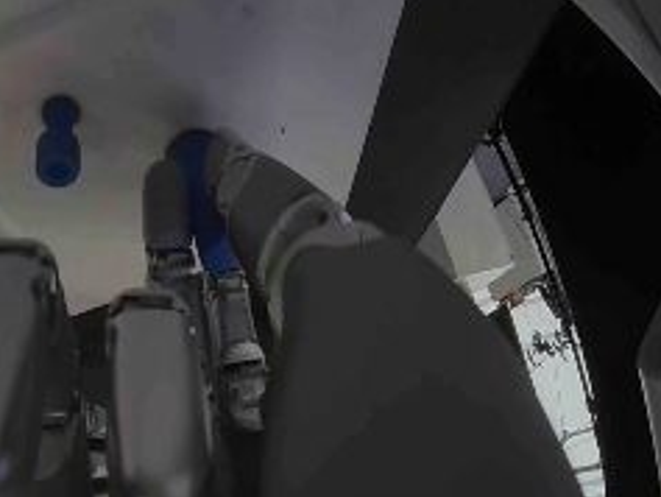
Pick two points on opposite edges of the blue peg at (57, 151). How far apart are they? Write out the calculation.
Real size ≈ 2.4 cm
Edges: (57, 96), (57, 188)
Size in pixels = 188 − 96 = 92 px
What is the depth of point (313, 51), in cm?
12.4
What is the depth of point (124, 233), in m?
0.163
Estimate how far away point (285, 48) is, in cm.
11.7
